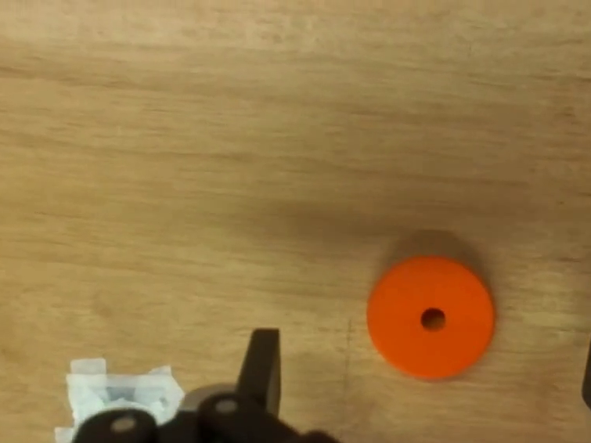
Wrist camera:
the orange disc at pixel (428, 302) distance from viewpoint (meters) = 0.168
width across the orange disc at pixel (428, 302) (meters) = 0.037
